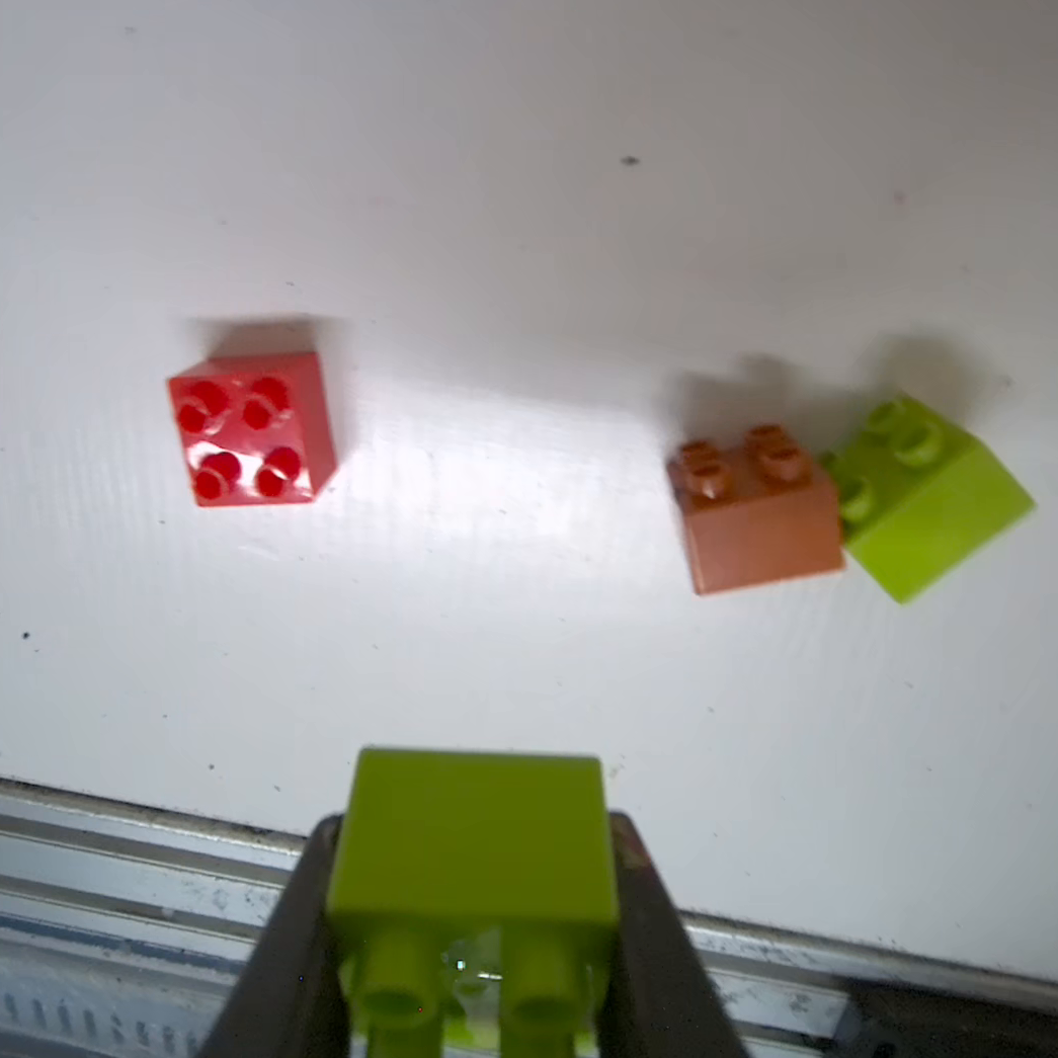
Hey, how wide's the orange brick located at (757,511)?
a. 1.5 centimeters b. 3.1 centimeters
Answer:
b. 3.1 centimeters
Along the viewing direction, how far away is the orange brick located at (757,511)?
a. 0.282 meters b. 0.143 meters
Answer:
b. 0.143 meters
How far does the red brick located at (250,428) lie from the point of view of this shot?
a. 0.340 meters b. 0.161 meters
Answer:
b. 0.161 meters
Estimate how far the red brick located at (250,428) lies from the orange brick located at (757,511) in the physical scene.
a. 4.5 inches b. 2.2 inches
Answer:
a. 4.5 inches
